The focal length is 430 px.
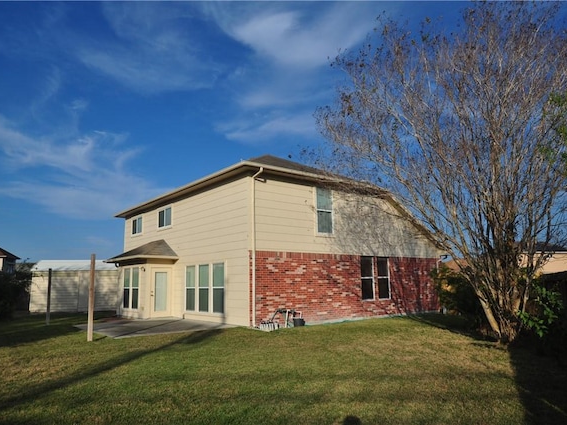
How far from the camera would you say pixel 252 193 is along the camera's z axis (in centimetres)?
1312

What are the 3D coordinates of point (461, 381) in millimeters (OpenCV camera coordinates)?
(2690, 2556, 6621)

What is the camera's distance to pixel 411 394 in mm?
5863

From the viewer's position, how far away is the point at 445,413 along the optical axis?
512cm

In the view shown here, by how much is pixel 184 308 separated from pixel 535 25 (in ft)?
43.9

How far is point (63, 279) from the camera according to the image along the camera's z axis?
24645 mm

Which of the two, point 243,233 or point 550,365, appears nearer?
point 550,365

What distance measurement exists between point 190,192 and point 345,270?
6.30 meters

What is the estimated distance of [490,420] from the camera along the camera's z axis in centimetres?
493

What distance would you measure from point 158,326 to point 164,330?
3.70ft

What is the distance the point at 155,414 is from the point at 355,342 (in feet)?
19.5

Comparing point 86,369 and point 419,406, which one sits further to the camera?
point 86,369

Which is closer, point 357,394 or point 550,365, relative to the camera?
point 357,394

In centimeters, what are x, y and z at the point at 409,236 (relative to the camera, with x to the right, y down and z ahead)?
(504, 96, 1749)

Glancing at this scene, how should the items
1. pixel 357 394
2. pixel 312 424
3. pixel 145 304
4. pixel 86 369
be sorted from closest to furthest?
1. pixel 312 424
2. pixel 357 394
3. pixel 86 369
4. pixel 145 304

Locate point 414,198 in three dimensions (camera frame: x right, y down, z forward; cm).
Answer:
(312, -33, 1042)

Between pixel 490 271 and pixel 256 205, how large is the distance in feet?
21.7

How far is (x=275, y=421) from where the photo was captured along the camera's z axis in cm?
480

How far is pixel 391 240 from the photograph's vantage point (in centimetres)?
1715

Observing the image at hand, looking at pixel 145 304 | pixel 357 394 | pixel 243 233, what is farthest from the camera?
pixel 145 304

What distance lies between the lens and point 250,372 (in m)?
7.08

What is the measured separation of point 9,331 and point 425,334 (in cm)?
1254

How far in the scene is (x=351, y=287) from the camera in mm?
15347
